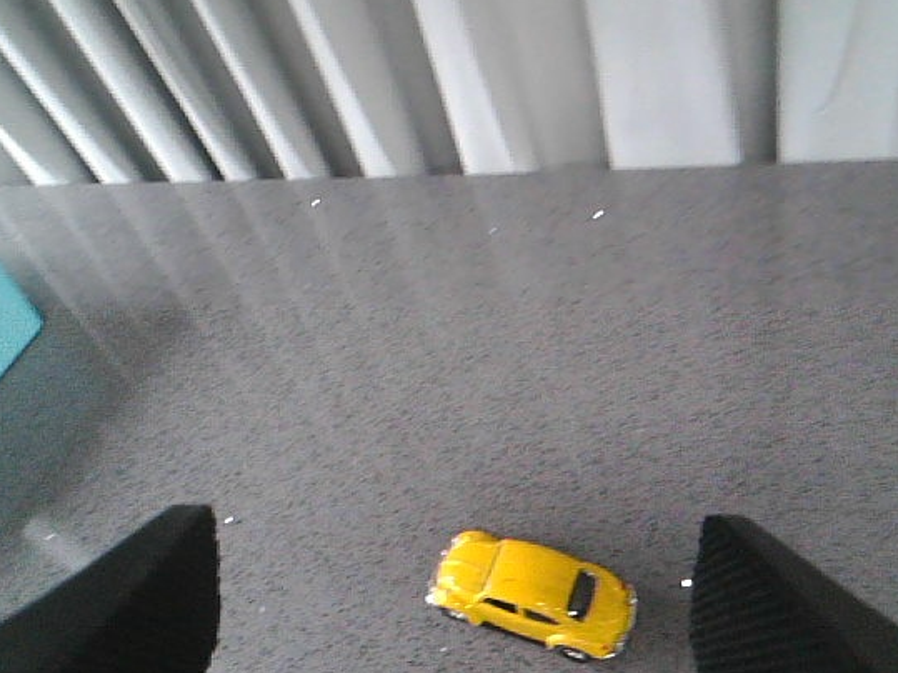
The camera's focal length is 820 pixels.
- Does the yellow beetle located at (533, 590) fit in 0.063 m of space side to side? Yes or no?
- Yes.
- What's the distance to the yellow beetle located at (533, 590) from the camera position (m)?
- It's about 0.418 m away.
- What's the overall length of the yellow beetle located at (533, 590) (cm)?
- About 10.8 cm.
